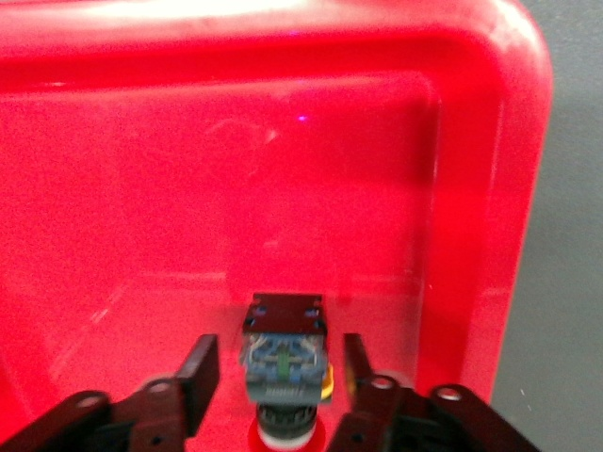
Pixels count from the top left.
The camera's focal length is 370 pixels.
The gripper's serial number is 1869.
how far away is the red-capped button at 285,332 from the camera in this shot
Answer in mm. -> approx. 145 mm
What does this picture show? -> A small switch-like part sits in a red plastic bin, between two black fingers.
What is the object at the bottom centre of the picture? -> A push-button switch, by the look of it
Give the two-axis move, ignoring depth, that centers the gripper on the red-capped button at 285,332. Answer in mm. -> 3 mm to the right and 23 mm up
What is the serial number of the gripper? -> 1869
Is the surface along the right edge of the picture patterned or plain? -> It is mostly plain grey with no clear pattern.
